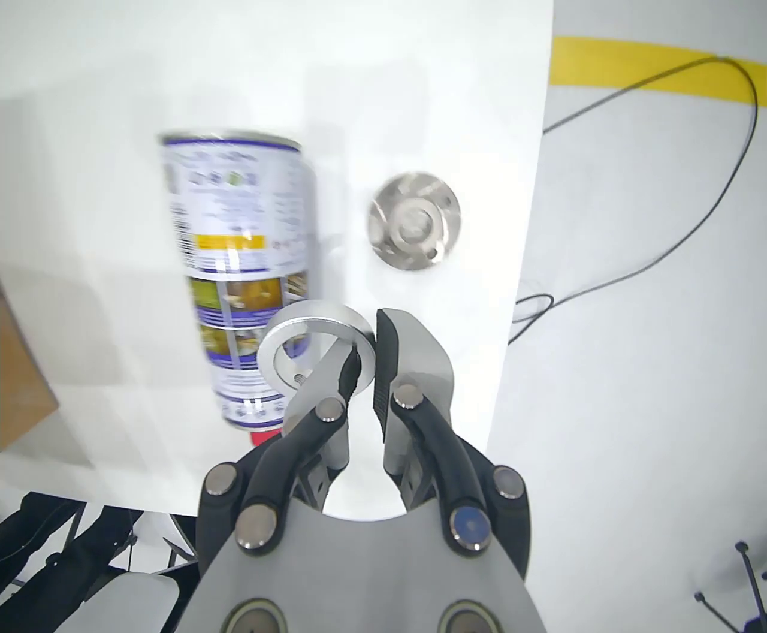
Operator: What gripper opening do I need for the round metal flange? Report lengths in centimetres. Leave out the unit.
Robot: 5.6
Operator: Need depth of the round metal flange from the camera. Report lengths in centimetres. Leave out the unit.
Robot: 16.8
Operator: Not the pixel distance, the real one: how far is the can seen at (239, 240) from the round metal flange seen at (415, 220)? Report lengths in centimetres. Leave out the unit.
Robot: 9.5
